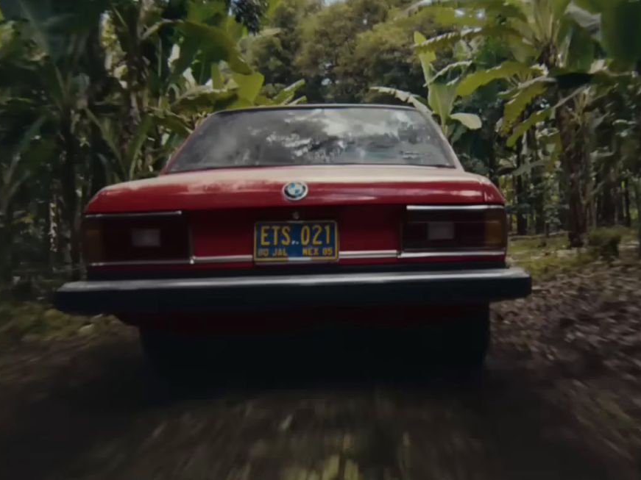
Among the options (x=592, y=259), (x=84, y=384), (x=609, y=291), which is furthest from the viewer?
(x=592, y=259)

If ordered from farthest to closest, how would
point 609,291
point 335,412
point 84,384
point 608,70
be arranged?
1. point 608,70
2. point 609,291
3. point 84,384
4. point 335,412

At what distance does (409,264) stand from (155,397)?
48.2 inches

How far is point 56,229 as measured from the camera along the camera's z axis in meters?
10.3

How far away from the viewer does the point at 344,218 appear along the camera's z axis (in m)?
3.57

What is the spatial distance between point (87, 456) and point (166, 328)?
2.90 feet

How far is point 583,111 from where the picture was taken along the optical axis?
11166mm

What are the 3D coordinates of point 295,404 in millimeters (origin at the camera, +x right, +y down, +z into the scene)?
(-98, 644, 3602)

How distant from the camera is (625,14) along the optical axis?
7345 millimetres

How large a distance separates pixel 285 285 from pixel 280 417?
0.49 m

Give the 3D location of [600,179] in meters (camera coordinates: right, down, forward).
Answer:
(4.09, -0.88, 13.47)

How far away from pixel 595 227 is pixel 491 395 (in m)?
10.1

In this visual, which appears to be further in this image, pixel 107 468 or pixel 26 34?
pixel 26 34

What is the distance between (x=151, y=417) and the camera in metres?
3.50

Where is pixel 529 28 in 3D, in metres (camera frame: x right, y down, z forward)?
(2.48, -2.51, 10.91)

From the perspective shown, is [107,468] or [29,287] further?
[29,287]

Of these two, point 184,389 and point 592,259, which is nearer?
point 184,389

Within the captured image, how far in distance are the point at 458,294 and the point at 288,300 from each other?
644 mm

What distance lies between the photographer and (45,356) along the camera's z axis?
5292 millimetres

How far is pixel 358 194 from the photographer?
11.7ft

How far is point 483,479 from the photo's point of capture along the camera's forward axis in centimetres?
261

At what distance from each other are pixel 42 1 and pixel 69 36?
777mm

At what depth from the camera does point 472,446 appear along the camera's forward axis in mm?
2957
